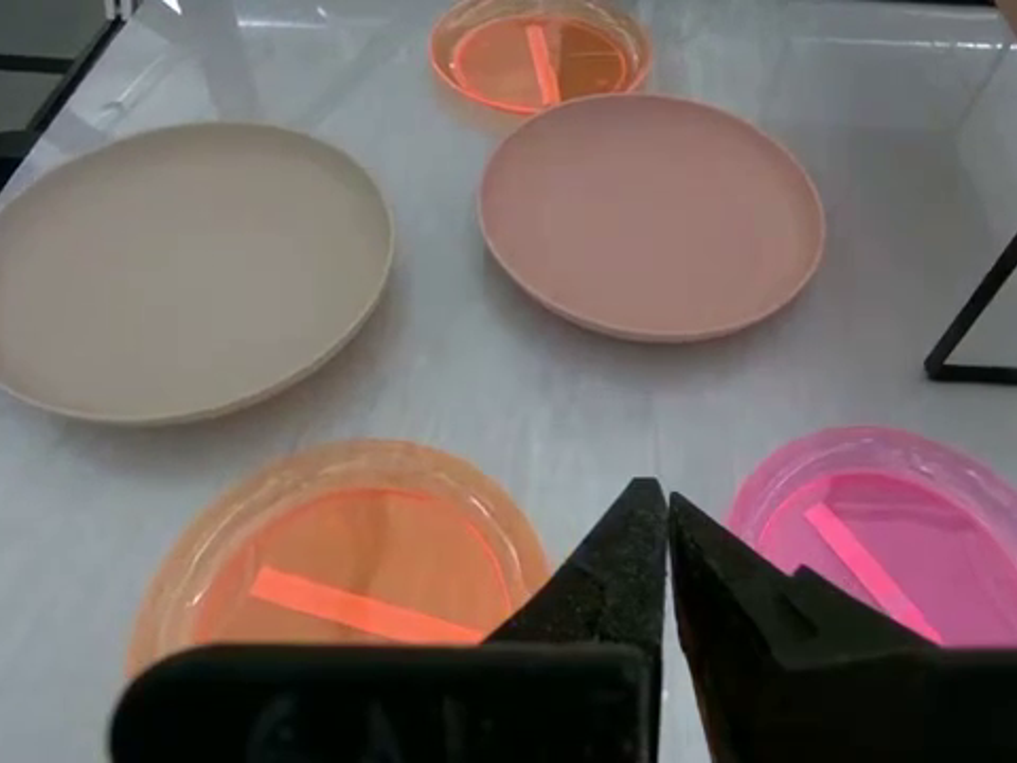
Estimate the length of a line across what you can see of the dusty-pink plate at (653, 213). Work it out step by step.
Physical span ≈ 18.9 cm
Opposite edges: (482, 217), (823, 217)
Apparent span = 823 − 482 = 341 px
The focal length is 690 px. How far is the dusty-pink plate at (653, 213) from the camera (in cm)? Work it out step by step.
Depth = focal length × physical span ÷ apparent span = 690 × 18.9 ÷ 341 = 38.2 cm
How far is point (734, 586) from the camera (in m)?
0.071
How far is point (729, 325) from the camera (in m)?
0.332
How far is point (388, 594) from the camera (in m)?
0.273
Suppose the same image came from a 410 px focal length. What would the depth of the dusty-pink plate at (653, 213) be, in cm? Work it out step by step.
Depth = focal length × physical span ÷ apparent span = 410 × 18.9 ÷ 341 = 22.7 cm
